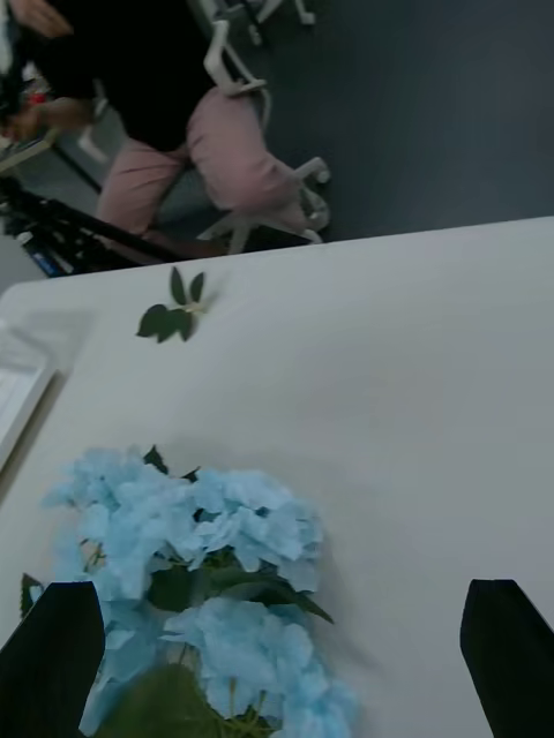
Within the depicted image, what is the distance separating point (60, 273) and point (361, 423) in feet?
3.22

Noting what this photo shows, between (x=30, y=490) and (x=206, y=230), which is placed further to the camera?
(x=206, y=230)

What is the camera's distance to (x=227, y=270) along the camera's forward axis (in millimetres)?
653

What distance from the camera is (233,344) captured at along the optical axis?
0.57m

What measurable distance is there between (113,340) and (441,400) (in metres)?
0.53

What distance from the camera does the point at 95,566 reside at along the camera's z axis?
0.42 metres

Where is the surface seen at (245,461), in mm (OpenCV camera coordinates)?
(-27, 97, 483)

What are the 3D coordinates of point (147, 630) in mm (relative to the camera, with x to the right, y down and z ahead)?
(-118, 248, 428)

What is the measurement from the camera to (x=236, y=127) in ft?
4.13

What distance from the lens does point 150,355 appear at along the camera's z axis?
25.92 inches

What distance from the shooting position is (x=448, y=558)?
0.34 metres

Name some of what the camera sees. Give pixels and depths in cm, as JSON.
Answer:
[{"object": "blue flowers", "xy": [196, 541], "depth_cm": 34.5}]

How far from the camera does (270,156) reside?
50.87 inches

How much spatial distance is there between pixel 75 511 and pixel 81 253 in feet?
2.38

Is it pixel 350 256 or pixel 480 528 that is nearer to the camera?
pixel 480 528

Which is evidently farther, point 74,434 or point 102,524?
point 74,434

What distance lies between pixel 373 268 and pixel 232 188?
35.42 inches

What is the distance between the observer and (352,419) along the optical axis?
1.439ft
